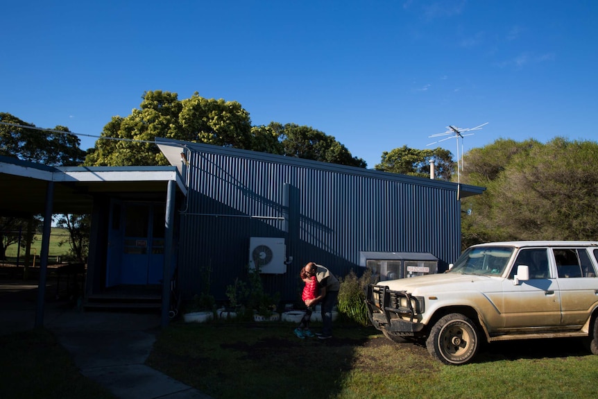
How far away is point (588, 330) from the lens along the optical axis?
659 centimetres

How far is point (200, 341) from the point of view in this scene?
7.22 meters

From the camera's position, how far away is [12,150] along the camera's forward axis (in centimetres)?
2092

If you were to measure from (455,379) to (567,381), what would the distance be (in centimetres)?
138

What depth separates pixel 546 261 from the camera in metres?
6.81

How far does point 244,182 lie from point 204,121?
14277mm

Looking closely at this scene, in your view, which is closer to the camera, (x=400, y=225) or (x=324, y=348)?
(x=324, y=348)

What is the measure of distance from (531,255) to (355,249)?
205 inches

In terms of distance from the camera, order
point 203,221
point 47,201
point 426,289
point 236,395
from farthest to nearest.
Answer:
point 203,221, point 47,201, point 426,289, point 236,395

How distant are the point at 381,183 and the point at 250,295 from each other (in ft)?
16.2

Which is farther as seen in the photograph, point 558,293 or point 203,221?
point 203,221

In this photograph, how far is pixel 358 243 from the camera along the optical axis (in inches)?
456

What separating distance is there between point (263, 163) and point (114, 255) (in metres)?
4.54

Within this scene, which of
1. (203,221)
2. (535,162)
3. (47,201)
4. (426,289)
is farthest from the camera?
(535,162)

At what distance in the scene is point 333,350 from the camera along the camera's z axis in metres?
6.86

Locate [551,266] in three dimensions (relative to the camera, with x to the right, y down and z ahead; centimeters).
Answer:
(397, 105, 675)

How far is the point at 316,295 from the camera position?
7617 mm

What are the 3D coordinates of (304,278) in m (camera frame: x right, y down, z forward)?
(0.09, 1.42, 7.70)

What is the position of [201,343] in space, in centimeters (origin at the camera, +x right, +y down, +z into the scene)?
(-161, 238, 709)

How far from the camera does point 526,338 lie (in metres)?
6.40

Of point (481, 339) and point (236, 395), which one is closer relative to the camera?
point (236, 395)

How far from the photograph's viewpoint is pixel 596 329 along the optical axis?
261 inches

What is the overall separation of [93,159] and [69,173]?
16.8 m
